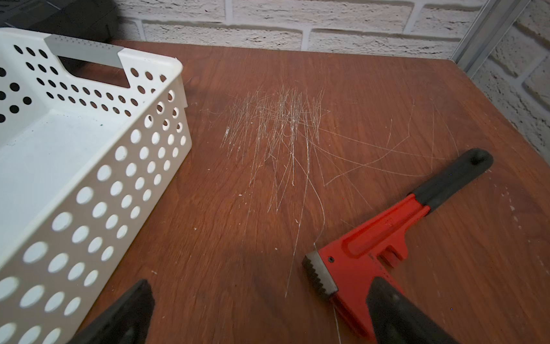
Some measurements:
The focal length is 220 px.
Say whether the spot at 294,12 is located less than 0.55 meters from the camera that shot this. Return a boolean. True
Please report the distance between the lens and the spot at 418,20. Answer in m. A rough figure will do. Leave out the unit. 0.38
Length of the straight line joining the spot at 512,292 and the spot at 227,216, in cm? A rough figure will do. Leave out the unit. 21
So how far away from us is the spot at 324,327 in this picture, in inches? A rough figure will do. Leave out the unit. 6
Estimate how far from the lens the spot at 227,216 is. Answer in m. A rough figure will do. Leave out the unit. 0.18
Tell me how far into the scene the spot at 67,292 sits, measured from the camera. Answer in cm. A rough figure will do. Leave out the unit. 11
